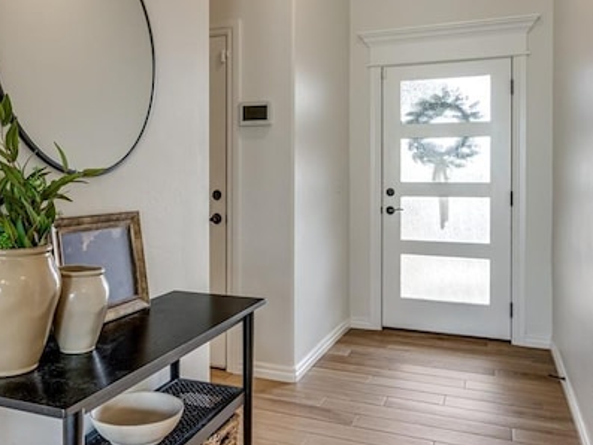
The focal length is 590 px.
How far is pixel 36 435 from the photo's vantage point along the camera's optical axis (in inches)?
55.0

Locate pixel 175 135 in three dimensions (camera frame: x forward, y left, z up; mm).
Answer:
(2005, 424, 305)

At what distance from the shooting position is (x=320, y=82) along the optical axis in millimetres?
3690

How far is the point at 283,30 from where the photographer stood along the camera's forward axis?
10.5 feet

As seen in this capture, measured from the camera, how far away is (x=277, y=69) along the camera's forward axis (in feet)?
10.7

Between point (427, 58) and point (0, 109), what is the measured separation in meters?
3.52

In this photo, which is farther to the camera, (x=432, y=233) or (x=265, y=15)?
(x=432, y=233)

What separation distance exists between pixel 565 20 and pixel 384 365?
221 cm

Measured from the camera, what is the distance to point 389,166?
4.36 m

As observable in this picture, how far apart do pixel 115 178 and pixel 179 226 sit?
40 cm

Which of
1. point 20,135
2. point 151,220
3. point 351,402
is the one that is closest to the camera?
point 20,135

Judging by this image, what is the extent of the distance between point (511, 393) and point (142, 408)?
2.27 meters

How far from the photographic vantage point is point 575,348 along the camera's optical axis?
2.94m

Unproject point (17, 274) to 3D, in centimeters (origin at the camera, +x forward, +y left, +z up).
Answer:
(109, 54, -10)

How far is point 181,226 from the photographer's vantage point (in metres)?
2.06

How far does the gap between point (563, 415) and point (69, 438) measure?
2602 mm

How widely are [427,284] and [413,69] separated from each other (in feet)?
5.08

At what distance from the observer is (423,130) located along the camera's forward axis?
13.9 ft

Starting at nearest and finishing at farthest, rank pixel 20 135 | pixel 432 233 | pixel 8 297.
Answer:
pixel 8 297
pixel 20 135
pixel 432 233

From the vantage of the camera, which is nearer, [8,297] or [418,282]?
[8,297]

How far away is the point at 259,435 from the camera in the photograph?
265 centimetres

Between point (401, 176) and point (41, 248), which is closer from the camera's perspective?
point (41, 248)

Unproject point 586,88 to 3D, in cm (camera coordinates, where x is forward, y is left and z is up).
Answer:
(262, -124, 58)
